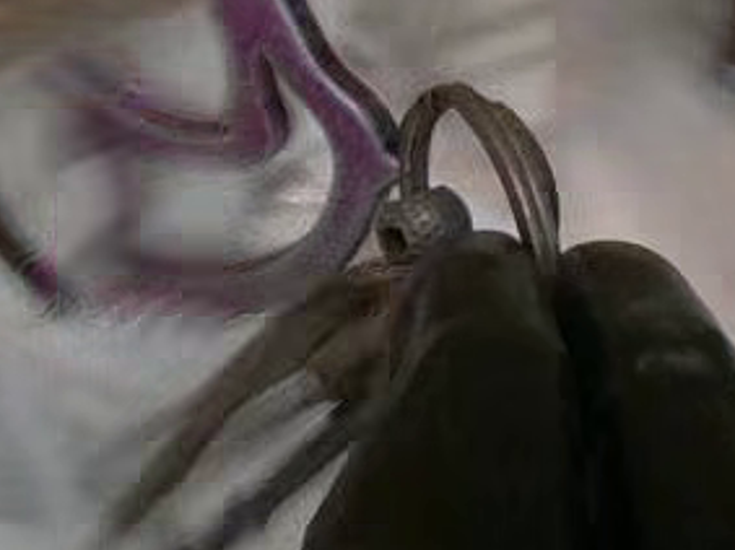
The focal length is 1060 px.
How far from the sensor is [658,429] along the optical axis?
0.208 feet

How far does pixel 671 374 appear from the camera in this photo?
67mm

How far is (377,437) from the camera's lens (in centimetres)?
6.7

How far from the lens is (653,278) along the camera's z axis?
0.266 feet

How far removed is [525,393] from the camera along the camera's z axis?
0.07 metres
